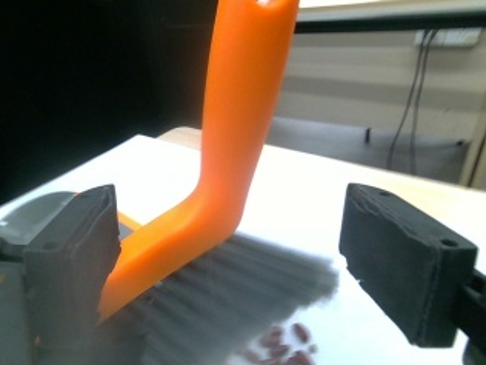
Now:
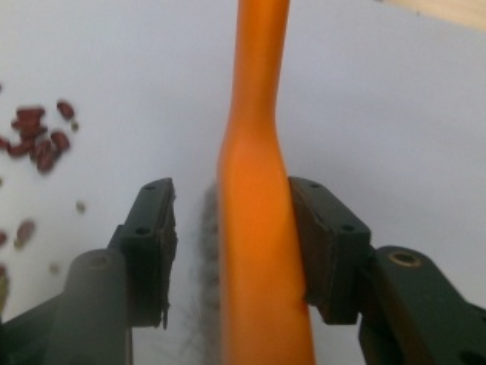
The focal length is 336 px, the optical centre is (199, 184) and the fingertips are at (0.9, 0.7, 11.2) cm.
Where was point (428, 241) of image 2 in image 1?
out of view
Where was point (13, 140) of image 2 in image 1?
[261, 356]
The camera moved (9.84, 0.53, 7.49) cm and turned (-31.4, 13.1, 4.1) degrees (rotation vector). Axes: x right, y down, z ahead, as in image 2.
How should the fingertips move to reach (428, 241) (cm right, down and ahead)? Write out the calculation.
Same point in image 1: out of view, so can't triangulate
Estimated depth ≈ 16.1 cm
Right of the camera = (x - centre x) · depth / focal length = (428 - 199) · 16.1 / 336 = 11.0 cm
Down from the camera = (y - centre y) · depth / focal length = (241 - 184) · 16.1 / 336 = 2.7 cm
Offset = (right, down, depth) - fingertips = (11.0, 2.7, 16.1) - (0.9, 0.7, 11.2) = (10.1, 2.0, 4.9) cm
Would closing now pinch that exact spot? no
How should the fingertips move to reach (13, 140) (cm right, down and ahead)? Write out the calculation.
Same point in image 1: (261, 356)
Lens distortion: small
With the camera's turn undone = (261, 356) rotated by (31.4, -13.1, -4.1) degrees = (184, 156)
Shift in x = 184 - 13 = 171 px
Pixels from centre = 184 - 199 = -15 px
Depth = (focal length · move right - pixels from centre · move ahead) / shift = (336 · 9.84 - (-15) · 7.49) / 171 = (3306.24 - (-112.35)) / 171 = 3418.59 / 171 = 20.0 cm
Right of the camera = (x - centre x) · depth / focal length = (13 - 199) · 20.0 / 336 = -11.1 cm
Down from the camera = (y - centre y) · depth / focal length = (140 - 184) · 20.0 / 336 = -2.6 cm
Offset = (right, down, depth) - fingertips = (-11.1, -2.6, 20.0) - (0.9, 0.7, 11.2) = (-12.0, -3.3, 8.8) cm
Would closing now pinch that exact spot? no
